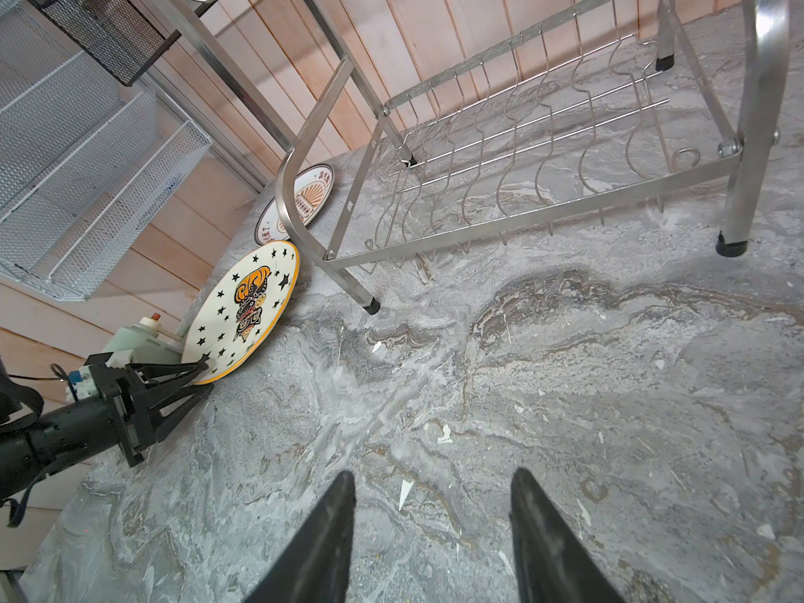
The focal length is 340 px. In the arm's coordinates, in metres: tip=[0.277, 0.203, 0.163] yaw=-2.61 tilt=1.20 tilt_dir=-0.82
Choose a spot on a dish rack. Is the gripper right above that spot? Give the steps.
Dish rack: at (463, 172)
Going straight down, the gripper lands at: (552, 536)
Error right in the picture ≈ -0.027 m
Error up in the picture ≈ 0.360 m
Picture right, in the arm's axes = (cos(yaw), sin(yaw)) = (cos(-2.61), sin(-2.61)) = (-0.862, -0.507)
Picture up, in the arm's axes = (-sin(yaw), cos(yaw)) = (0.507, -0.862)
Move = error right · picture right + error up · picture up = -0.027 · (-0.862, -0.507) + 0.360 · (0.507, -0.862) = (0.206, -0.297) m
Goal = tip + move = (0.277, 0.203) + (0.206, -0.297) = (0.483, -0.094) m
Distance to move = √(0.206² + (-0.297)²) = 0.361 m
Lined up (within 0.02 m)? 0.361 ≥ 0.02, so no
